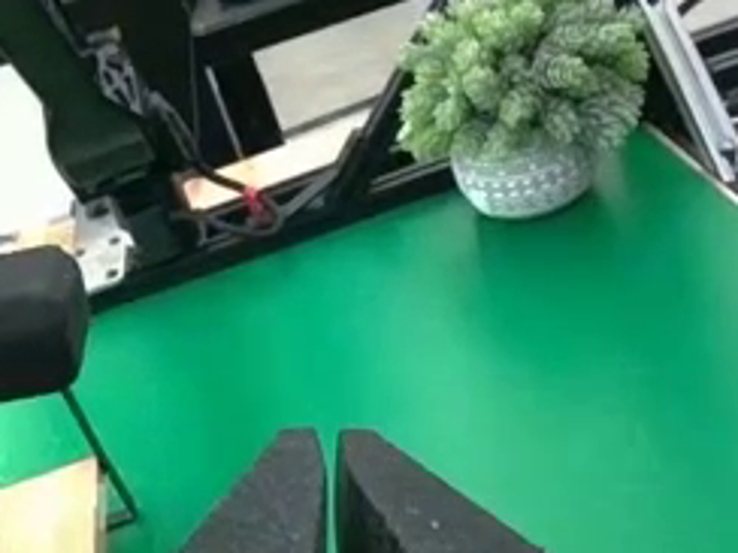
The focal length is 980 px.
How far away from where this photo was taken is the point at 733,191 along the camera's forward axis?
2.075 feet

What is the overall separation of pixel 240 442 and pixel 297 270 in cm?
17.4

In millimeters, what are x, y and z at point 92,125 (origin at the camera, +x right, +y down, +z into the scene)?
(-182, -99, 625)

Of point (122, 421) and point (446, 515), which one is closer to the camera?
point (446, 515)

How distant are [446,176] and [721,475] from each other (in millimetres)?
333

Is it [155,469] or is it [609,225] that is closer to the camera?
[155,469]

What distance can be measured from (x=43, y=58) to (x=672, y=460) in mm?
410

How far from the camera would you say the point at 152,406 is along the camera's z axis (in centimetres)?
60.6

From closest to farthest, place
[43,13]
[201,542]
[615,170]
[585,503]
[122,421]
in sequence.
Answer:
[201,542] < [585,503] < [43,13] < [122,421] < [615,170]

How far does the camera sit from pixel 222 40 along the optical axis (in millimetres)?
1072

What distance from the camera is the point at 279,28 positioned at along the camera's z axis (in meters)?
1.072

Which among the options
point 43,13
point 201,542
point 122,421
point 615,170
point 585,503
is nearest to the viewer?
point 201,542

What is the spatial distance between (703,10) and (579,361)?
0.455m

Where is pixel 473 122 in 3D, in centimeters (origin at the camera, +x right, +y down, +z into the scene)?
(6.1, -9.4, 61.5)

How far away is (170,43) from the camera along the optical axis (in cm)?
106.8

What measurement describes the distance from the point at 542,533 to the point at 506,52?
11.53 inches

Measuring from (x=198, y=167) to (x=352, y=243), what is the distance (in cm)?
13.4

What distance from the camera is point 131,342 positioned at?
2.213ft

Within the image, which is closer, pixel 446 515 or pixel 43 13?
pixel 446 515

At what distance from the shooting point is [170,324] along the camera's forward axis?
0.680 metres

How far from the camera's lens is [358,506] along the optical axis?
0.292 ft

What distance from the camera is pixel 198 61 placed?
42.88 inches

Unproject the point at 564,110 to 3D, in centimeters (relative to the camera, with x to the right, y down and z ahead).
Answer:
(11.3, -9.9, 60.7)
